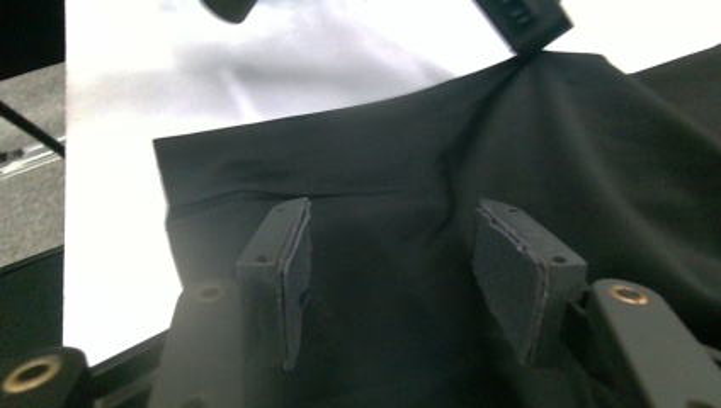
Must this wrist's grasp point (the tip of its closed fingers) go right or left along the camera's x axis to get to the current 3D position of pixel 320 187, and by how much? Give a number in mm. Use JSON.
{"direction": "left", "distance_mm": 26}

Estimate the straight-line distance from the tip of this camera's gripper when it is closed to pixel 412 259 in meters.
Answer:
0.03

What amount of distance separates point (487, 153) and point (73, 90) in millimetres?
211

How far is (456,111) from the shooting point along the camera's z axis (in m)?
0.17

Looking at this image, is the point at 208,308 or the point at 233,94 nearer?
the point at 208,308

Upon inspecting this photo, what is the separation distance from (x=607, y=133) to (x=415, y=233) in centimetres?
9.9

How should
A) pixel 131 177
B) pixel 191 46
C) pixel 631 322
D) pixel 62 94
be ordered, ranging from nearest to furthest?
pixel 631 322 → pixel 131 177 → pixel 191 46 → pixel 62 94

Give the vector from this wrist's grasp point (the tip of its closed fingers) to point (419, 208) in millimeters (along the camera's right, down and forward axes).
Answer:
(16, -7, 43)

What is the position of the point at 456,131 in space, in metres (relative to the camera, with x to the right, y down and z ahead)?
(0.044, -0.033, 0.167)

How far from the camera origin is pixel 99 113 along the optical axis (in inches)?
7.16

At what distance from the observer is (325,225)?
5.97 inches

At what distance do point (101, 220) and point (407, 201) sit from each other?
0.413 ft

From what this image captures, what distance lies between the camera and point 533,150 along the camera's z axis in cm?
15.7

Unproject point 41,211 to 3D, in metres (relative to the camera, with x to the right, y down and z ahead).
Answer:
(-0.854, 0.018, 0.985)

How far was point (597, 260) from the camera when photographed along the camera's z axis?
0.370 ft

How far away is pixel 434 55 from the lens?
19.5 cm

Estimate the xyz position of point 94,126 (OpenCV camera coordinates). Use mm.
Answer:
(-128, -38, 177)

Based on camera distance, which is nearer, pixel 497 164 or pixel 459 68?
pixel 497 164

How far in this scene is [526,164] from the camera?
151mm

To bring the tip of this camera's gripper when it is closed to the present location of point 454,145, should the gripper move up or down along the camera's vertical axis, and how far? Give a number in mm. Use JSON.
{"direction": "up", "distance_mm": 34}

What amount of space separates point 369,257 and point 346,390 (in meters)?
0.05

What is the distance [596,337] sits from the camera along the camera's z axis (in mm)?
64

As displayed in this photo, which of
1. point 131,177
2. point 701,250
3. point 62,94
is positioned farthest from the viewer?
point 62,94

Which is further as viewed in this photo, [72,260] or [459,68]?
[459,68]

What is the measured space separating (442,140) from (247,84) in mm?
103

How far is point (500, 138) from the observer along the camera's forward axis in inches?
6.39

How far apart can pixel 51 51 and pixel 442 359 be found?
1.55 metres
